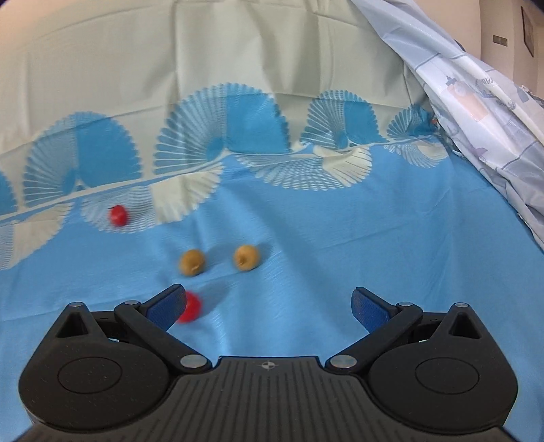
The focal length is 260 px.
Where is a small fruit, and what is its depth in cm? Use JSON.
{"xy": [246, 257], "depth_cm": 25.3}
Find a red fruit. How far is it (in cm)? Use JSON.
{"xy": [193, 306], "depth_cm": 21.2}
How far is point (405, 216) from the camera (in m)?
0.327
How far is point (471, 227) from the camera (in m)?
0.292
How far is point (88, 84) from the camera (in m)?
0.314
